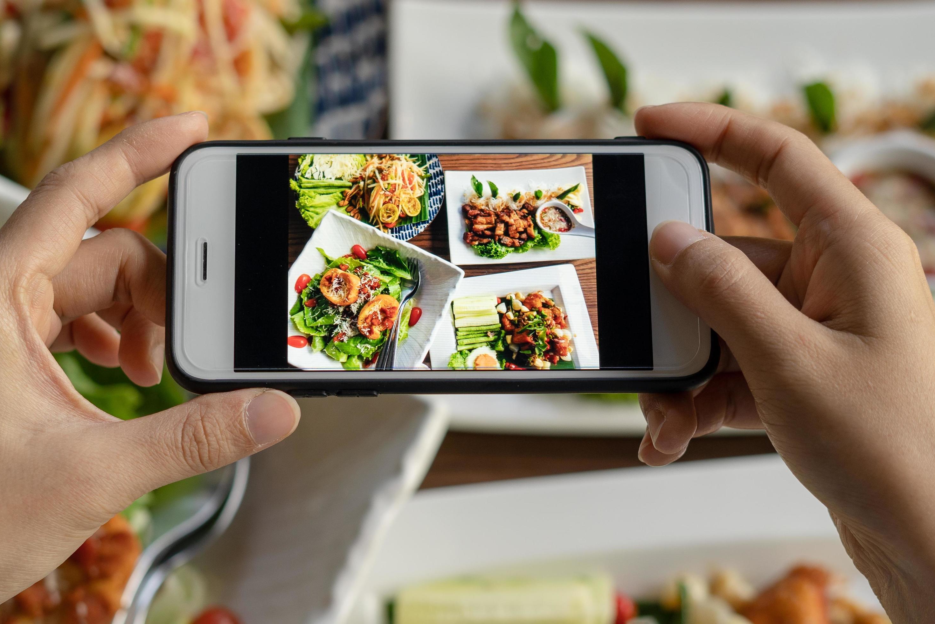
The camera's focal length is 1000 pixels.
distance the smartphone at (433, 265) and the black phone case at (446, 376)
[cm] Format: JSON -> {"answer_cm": 3}
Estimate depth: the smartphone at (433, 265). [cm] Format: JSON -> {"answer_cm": 26}
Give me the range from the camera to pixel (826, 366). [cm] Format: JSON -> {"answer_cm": 23}
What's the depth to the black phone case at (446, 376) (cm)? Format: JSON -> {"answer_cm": 25}
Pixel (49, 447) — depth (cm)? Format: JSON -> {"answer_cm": 22}
